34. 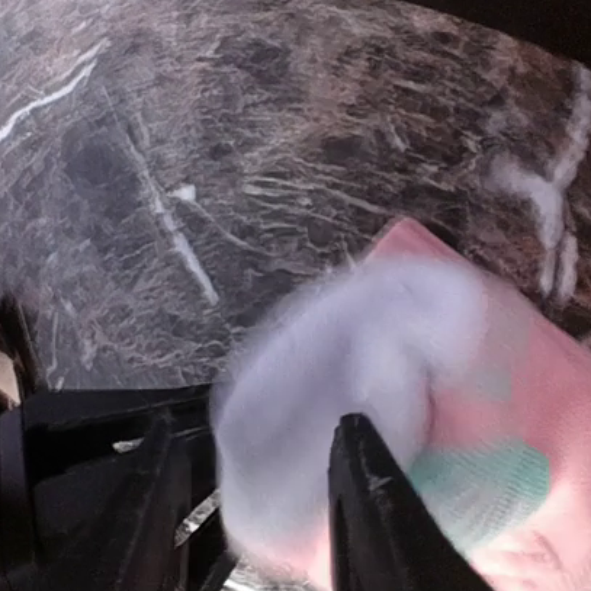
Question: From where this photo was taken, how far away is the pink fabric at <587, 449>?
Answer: roughly 9.9 cm

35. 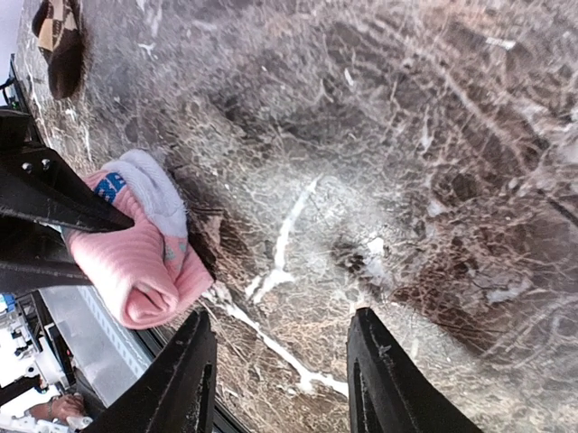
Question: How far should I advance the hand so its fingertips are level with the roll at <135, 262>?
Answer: roughly 4.0 cm

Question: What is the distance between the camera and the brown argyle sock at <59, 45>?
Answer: roughly 18.4 cm

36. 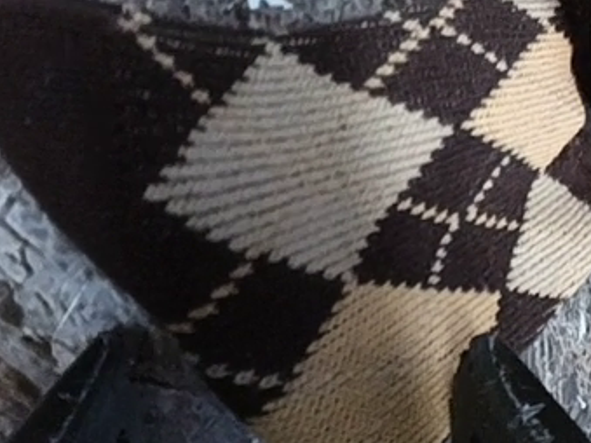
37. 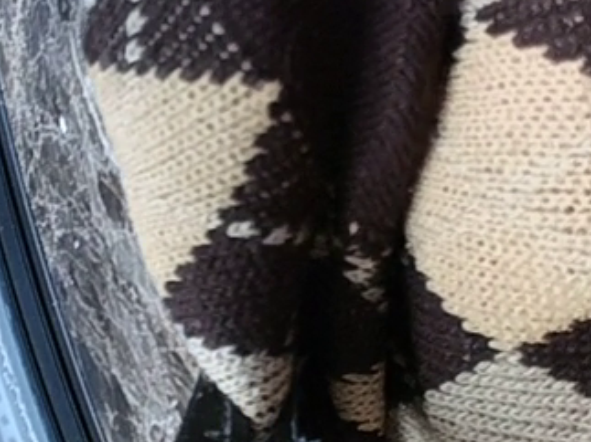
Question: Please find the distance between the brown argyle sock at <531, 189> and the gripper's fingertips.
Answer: roughly 4.5 cm

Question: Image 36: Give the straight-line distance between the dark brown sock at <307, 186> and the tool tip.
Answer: roughly 3.0 cm

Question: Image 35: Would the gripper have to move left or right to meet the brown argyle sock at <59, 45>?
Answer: left

